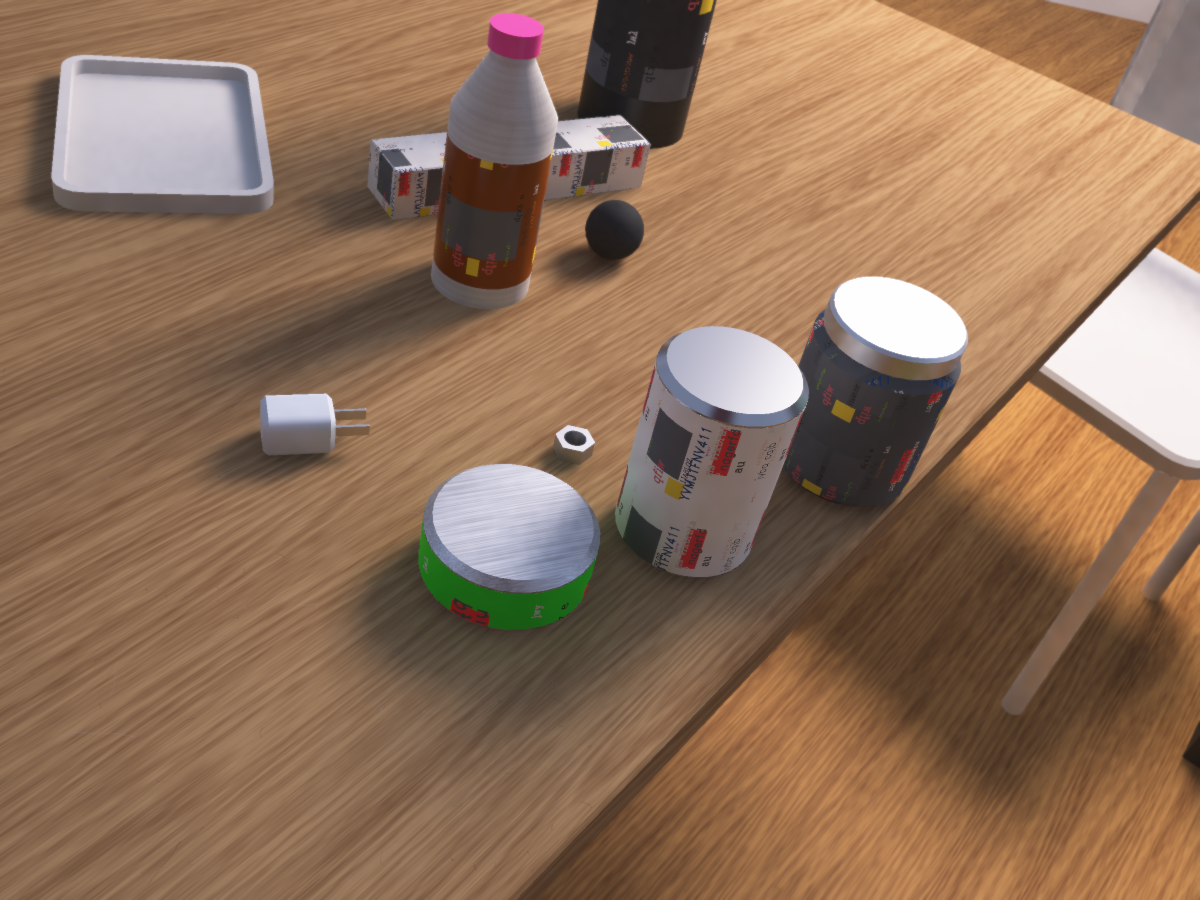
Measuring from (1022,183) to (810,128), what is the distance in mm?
187

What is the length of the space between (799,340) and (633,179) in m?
0.196

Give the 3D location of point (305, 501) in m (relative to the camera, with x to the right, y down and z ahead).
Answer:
(-0.147, 0.026, 0.610)

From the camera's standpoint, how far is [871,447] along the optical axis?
0.648 m

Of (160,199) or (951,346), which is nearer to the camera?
(951,346)

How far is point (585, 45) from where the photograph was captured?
1.087m

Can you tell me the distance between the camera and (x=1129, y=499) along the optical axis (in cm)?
200.4

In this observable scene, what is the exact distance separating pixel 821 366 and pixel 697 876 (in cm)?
87.2

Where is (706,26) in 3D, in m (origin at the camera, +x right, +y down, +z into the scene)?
(0.080, -0.319, 0.917)

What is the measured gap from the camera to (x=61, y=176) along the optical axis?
0.758 m

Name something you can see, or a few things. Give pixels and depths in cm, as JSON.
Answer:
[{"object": "ball", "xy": [614, 229], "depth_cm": 80.1}, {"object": "jar", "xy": [873, 389], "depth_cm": 62.5}]

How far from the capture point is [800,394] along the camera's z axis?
567mm

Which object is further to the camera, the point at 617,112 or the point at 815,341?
the point at 617,112

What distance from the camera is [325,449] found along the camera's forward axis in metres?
0.631

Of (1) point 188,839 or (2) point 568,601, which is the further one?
(2) point 568,601

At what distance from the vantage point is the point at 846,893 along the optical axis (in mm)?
1364

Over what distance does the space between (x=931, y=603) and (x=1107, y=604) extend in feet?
0.942

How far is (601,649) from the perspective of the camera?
1.883ft
